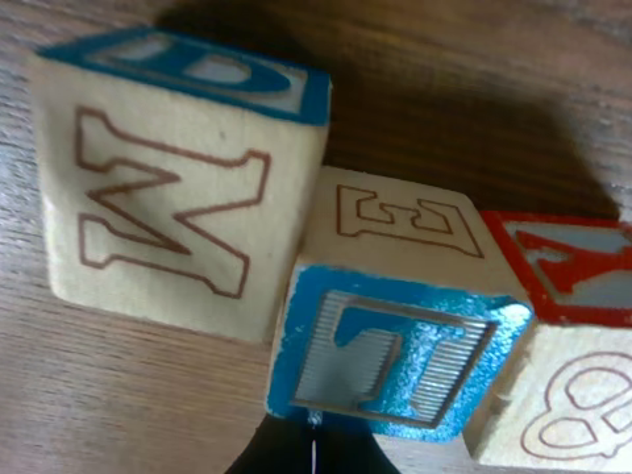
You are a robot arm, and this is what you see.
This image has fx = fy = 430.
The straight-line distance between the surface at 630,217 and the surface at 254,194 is 7.3 cm.
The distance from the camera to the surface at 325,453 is 6.0 cm.
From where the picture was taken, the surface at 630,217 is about 7.9 cm away.
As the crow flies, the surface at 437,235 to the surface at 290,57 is 3.6 cm.
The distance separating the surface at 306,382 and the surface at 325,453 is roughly 1.0 cm.
